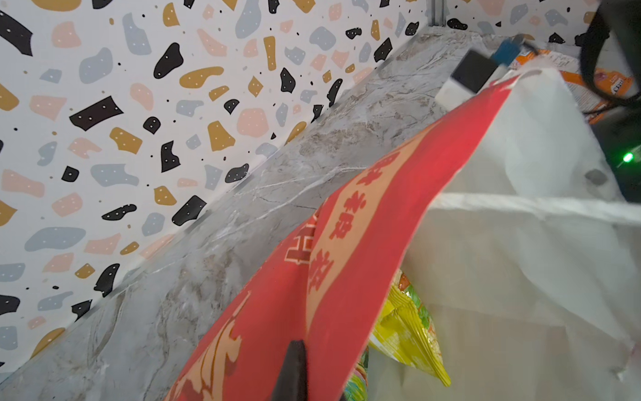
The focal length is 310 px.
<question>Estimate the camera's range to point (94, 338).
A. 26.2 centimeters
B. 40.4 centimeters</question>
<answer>B</answer>
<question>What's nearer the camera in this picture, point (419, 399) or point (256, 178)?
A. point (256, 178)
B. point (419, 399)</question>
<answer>B</answer>
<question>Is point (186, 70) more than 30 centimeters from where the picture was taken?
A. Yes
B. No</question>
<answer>A</answer>
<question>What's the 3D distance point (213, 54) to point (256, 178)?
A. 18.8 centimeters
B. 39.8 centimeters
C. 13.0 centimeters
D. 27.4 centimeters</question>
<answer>A</answer>
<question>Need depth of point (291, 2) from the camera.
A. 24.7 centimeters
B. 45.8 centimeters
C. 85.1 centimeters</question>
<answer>B</answer>
